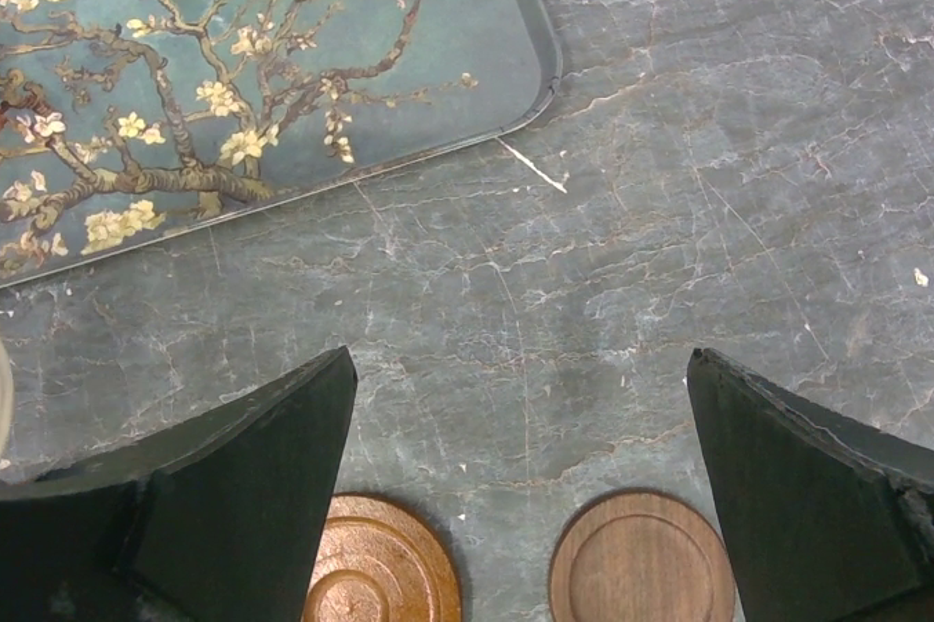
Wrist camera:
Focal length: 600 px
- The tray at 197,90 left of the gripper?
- Yes
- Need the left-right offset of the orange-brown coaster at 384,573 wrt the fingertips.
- 6.5 centimeters left or so.
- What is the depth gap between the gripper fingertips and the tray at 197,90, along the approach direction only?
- About 22.1 centimeters.
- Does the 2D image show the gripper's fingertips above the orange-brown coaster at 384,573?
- Yes.
